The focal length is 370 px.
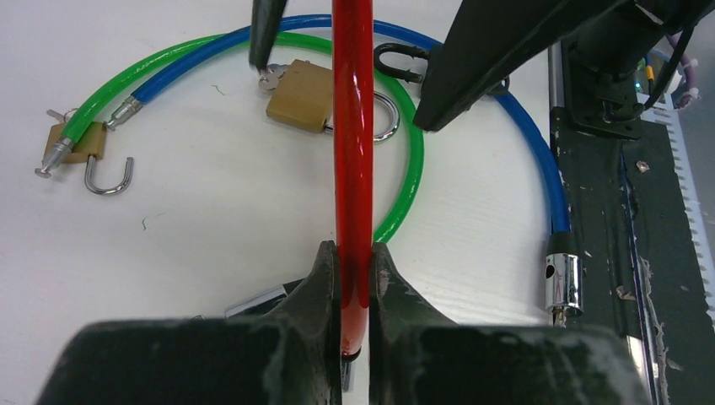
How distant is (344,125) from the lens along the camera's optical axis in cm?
10.4

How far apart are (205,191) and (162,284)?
7.5 cm

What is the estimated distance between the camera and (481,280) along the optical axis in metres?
0.27

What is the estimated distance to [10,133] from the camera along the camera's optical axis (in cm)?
29.2

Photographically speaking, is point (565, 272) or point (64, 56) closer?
point (565, 272)

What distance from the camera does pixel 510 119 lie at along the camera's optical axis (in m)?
0.35

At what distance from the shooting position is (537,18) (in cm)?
8.8

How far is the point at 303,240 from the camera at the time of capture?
273 mm

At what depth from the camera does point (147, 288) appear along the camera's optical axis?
24.8 cm

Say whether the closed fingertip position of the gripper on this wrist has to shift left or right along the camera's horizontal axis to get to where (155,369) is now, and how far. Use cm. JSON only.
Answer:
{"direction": "left", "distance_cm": 1.6}

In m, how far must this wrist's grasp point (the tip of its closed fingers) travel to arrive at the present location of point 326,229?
0.13

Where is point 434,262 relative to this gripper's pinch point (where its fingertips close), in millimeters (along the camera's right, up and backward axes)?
(56, -26, -125)

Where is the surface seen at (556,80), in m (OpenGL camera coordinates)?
(0.199, 0.127, -0.373)

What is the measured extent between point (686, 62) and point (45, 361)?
2.065 ft

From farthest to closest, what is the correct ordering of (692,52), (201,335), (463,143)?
(692,52), (463,143), (201,335)

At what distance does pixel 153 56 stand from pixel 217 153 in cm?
11.5

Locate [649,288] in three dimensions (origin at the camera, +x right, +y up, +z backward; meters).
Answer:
(0.218, -0.065, -0.275)

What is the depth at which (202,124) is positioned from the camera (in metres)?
0.31

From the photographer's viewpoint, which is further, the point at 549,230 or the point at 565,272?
the point at 549,230

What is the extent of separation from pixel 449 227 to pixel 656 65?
32.7 centimetres

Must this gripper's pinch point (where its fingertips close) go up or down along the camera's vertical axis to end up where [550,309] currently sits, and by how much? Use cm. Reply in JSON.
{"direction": "down", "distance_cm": 5.7}

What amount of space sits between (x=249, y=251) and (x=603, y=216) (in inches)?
11.39

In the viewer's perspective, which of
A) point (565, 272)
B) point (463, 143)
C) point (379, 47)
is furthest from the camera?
point (379, 47)

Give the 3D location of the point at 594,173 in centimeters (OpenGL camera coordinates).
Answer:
(20.8, 2.7, -32.5)

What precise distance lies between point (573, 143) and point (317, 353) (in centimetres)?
36.5

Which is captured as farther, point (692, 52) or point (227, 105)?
point (692, 52)

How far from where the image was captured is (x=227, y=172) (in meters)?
0.29
